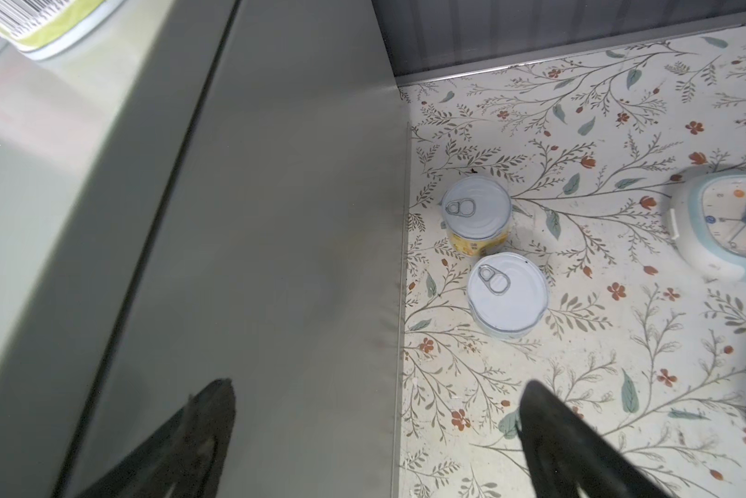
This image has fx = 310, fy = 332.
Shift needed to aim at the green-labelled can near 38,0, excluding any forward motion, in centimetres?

left 11.2cm and up 10.2cm

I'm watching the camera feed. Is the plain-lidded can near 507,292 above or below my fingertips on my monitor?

above

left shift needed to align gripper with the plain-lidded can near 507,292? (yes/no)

no

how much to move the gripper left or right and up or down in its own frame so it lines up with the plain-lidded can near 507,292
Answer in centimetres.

right 13.2cm and down 11.1cm

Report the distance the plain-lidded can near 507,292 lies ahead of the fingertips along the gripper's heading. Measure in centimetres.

18.1cm

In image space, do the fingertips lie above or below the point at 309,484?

above

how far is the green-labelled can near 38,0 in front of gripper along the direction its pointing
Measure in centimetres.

6.5cm

